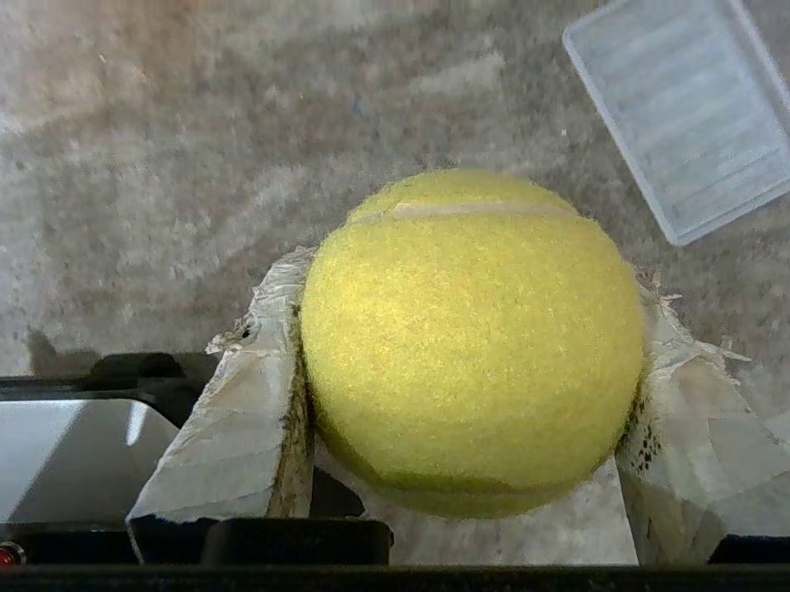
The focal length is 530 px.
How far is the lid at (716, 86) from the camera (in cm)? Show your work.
Physical size ≈ 18.6 cm
Opposite edges: (615, 140), (772, 58)
Size in pixels = √((772 - 615)² + (140 - 58)²) = 177 px
Depth = focal length · physical size / size in pixels = 530 · 18.6 / 177 = 55.7 cm
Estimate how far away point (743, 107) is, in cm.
56.9
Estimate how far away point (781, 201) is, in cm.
57.2
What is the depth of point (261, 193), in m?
0.614
